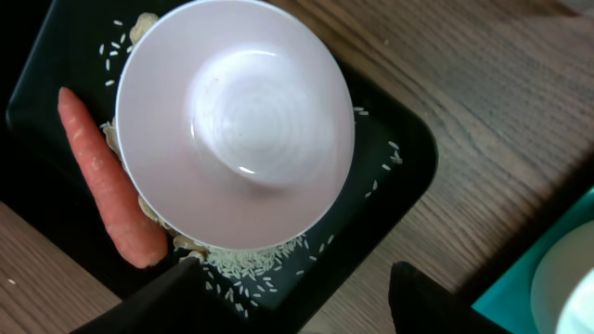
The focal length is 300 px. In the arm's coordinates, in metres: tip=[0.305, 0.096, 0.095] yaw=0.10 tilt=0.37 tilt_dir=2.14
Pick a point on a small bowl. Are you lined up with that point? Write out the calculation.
Small bowl: at (236, 123)
Going straight down, the gripper lands at: (313, 225)
Error right in the image ≈ -0.054 m
Error up in the image ≈ 0.049 m
Image right, in the arm's axes = (cos(yaw), sin(yaw)) = (cos(0.10), sin(0.10)) = (0.995, 0.100)
Image up, in the arm's axes = (-sin(yaw), cos(yaw)) = (-0.100, 0.995)
Move = error right * image right + error up * image up = -0.054 * (0.995, 0.100) + 0.049 * (-0.100, 0.995) = (-0.059, 0.043) m
Goal = tip + move = (0.305, 0.096) + (-0.059, 0.043) = (0.246, 0.139) m
Length of the move = sqrt((-0.059)^2 + 0.043^2) = 0.073 m
Lined up (within 0.02 m)? 0.073 >= 0.02, so no
